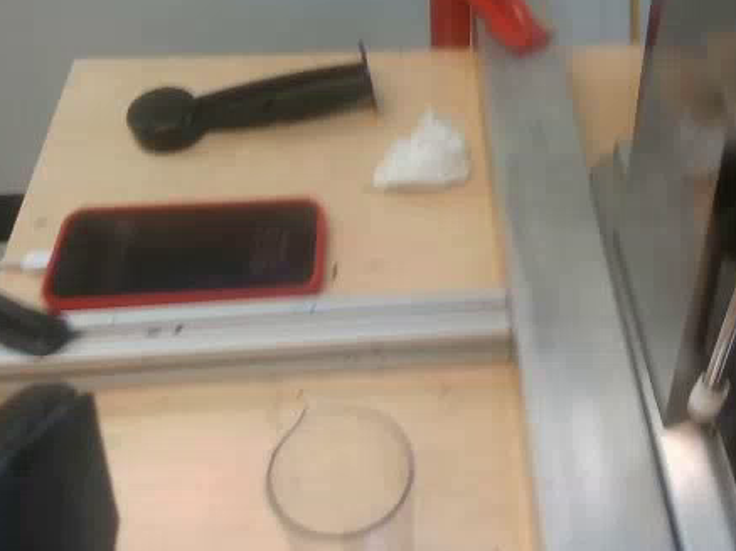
left or right: which way does the aluminium rail at x=202, y=332 go to reach the white wad at x=425, y=155?
Right
Compared with the white wad at x=425, y=155, which side is the red-cased phone at x=184, y=251 on in the image, left or right?
Left
The white wad at x=425, y=155 needs to end up where the black handle at x=251, y=100 is; how far left/right, up/down and forward/back should it go by the camera's axes? No need to be exact.
0.11 m to the left, 0.04 m up and 0.04 m forward
Toward the red-cased phone at x=184, y=251 in the image: is the black handle at x=251, y=100 moved up or down?
Down
